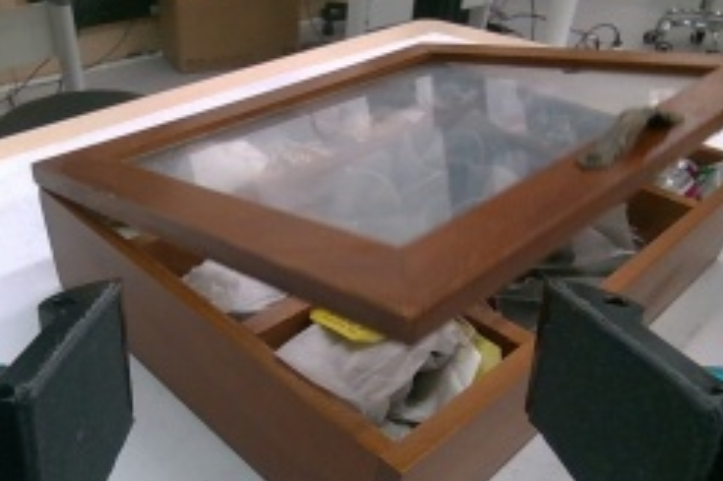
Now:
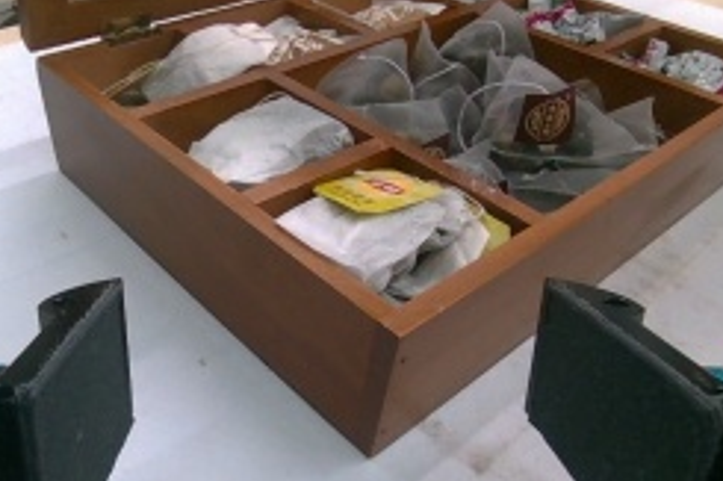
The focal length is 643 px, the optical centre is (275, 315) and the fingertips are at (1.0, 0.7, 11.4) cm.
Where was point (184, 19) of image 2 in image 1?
[178, 140]
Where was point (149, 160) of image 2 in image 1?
[149, 287]
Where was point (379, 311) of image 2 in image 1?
[380, 446]
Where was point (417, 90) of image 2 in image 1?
[403, 200]
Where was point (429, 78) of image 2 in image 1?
[414, 187]
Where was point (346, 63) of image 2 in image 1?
[335, 177]
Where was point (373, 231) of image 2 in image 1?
[369, 361]
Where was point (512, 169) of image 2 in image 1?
[498, 281]
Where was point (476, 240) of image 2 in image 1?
[469, 362]
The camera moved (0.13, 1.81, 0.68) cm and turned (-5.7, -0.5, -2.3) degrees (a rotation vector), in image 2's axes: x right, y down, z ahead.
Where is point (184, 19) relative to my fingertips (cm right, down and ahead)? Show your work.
Same point in image 1: (178, 140)
Lens distortion: small
Without the rotation = (178, 140) rotated by (5.7, 0.5, 2.3) degrees = (189, 66)
Disparity in y = 66 - 19 = 47 px
Pixels from centre = 66 - 315 = -249 px
Depth = (focal length * move down - pixels from centre * move ahead) / disparity = (643 * 1.81 - (-249) * 0.68) / 47 = (1163.83 - (-169.32)) / 47 = 1333.15 / 47 = 28.4 cm
Right of the camera = (x - centre x) * depth / focal length = (184 - 275) * 28.4 / 643 = -4.0 cm
Down from the camera = (y - centre y) * depth / focal length = (19 - 315) * 28.4 / 643 = -13.1 cm
From the fingertips = (right, down, depth) - fingertips = (-4.0, -13.1, 28.4) - (1.0, 0.7, 11.4) = (-5.0, -13.8, 17.0) cm
Would the fingertips close on that exact spot? no
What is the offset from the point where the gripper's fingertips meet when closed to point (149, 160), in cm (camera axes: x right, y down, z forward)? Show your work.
Same point in image 1: (149, 287)
Lens distortion: small
Without the rotation = (149, 287) rotated by (5.7, 0.5, 2.3) degrees = (156, 218)
Disparity in y = 218 - 160 = 58 px
Pixels from centre = 218 - 315 = -97 px
Depth = (focal length * move down - pixels from centre * move ahead) / disparity = (643 * 1.81 - (-97) * 0.68) / 58 = (1163.83 - (-65.96)) / 58 = 1229.79 / 58 = 21.2 cm
Right of the camera = (x - centre x) * depth / focal length = (149 - 275) * 21.2 / 643 = -4.2 cm
Down from the camera = (y - centre y) * depth / focal length = (160 - 315) * 21.2 / 643 = -5.1 cm
From the fingertips = (right, down, depth) - fingertips = (-4.2, -5.1, 21.2) - (1.0, 0.7, 11.4) = (-5.2, -5.8, 9.8) cm
Would the fingertips close on that exact spot? no
